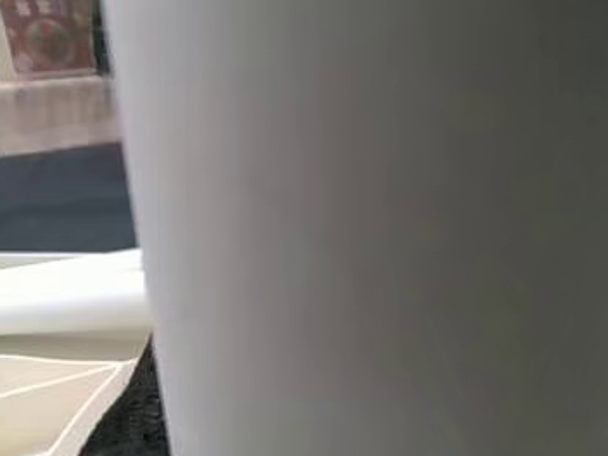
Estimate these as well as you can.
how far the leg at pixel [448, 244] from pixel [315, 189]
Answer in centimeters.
1.0

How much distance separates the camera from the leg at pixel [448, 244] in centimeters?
4.6

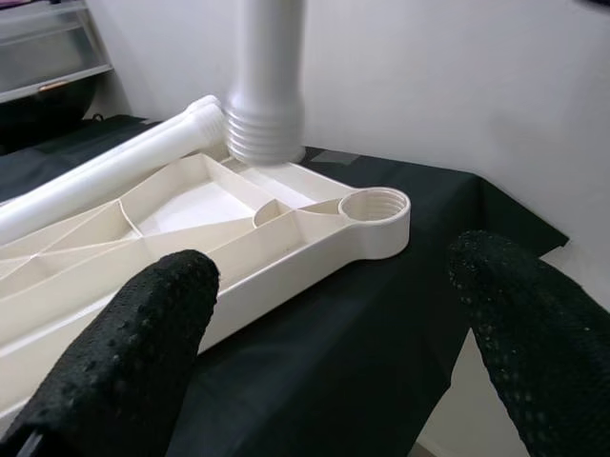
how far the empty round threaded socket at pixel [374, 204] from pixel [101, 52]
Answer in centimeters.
84.3

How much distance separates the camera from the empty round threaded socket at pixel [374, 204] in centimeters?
32.5

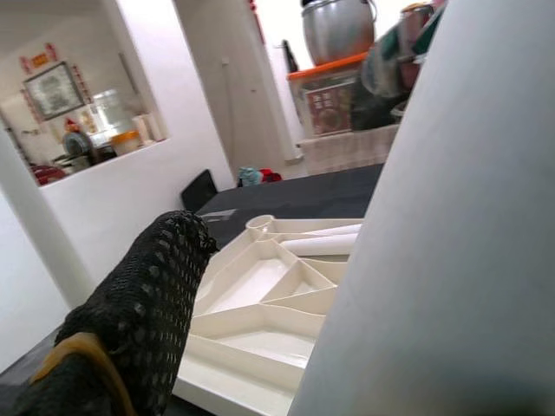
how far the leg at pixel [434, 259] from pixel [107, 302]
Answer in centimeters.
7.2

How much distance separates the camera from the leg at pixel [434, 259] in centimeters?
8.2

